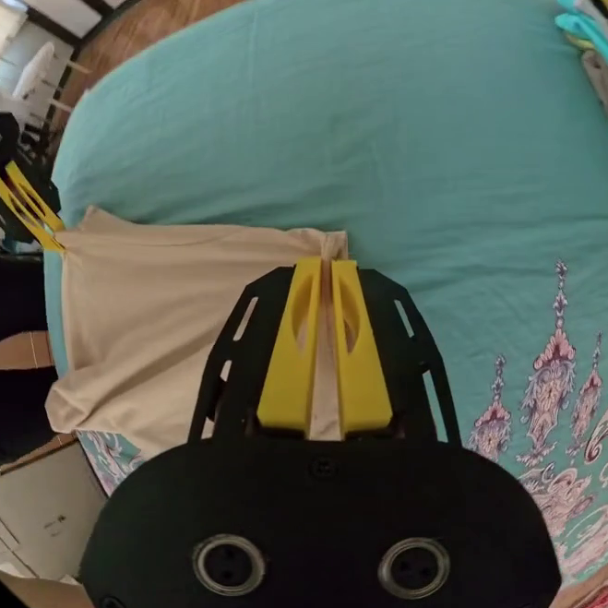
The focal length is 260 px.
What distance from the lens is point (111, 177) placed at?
0.21 m

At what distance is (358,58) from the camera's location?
0.14 m

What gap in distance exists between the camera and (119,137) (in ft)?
0.69

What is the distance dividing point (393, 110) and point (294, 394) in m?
0.19

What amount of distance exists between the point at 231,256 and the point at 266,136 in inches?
3.80

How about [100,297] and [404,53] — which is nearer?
[404,53]

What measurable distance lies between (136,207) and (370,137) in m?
0.22

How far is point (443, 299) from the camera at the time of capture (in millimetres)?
154

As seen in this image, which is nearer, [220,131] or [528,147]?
[528,147]

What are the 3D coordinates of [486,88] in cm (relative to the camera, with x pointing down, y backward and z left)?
(-16.2, -12.2, -14.2)

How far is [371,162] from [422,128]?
0.05 m

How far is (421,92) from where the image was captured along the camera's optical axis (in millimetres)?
137

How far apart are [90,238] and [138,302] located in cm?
9.2

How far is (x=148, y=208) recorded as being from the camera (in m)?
0.20

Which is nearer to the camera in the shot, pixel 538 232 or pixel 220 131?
pixel 538 232

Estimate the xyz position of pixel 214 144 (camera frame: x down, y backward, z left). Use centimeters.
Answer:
(-12.9, -18.1, 7.7)

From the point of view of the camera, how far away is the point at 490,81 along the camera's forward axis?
119mm

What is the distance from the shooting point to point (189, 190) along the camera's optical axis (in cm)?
19.1

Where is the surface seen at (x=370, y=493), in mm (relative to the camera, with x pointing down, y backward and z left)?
(39, -45, -13)

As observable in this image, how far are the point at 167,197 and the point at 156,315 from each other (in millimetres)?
100

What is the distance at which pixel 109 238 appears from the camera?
0.653ft
